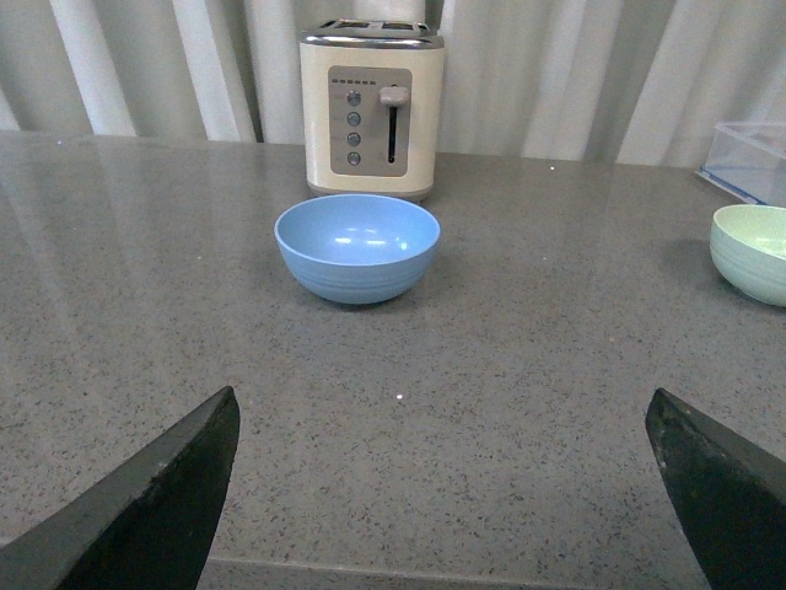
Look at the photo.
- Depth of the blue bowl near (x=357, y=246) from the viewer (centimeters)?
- 46.2 centimeters
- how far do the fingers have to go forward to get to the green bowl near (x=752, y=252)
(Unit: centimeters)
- 29.5 centimeters
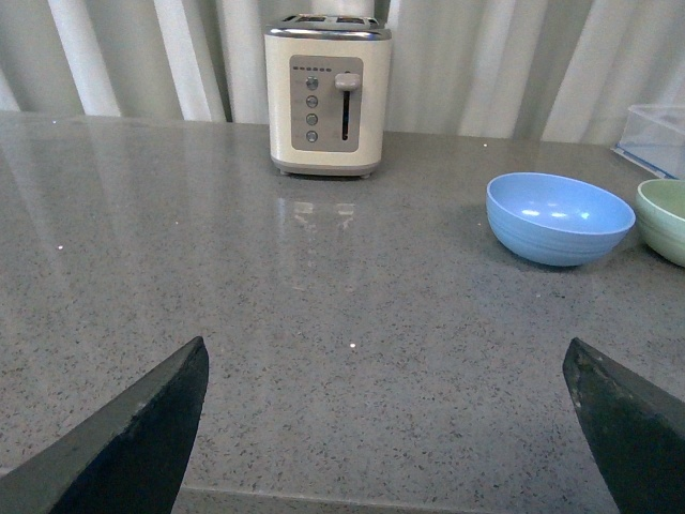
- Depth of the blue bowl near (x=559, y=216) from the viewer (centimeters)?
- 46.3 centimeters
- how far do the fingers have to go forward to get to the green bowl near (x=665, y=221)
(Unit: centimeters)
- 29.0 centimeters
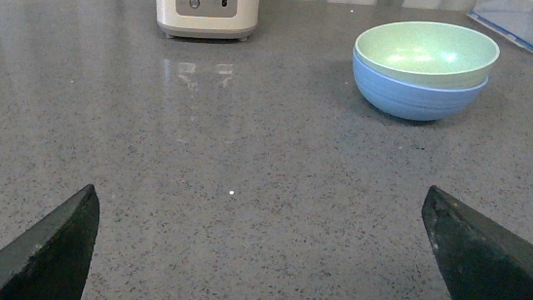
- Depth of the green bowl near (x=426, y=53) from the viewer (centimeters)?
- 46.0 centimeters
